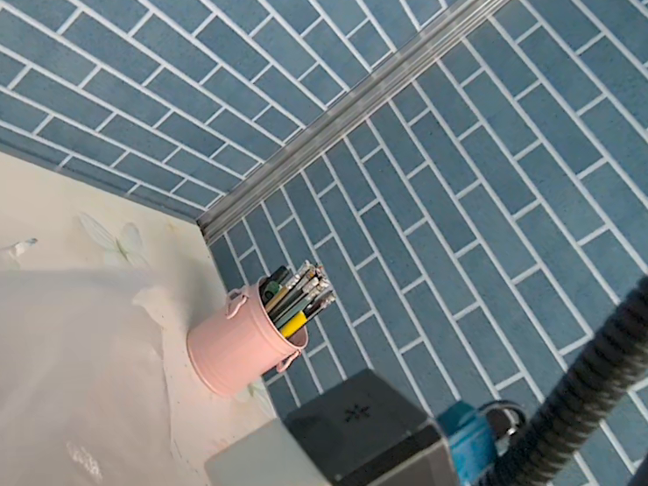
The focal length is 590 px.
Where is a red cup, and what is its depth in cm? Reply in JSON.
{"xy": [238, 345], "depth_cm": 67.1}
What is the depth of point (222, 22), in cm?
67.4
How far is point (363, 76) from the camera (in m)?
0.867
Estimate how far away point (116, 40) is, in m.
0.633
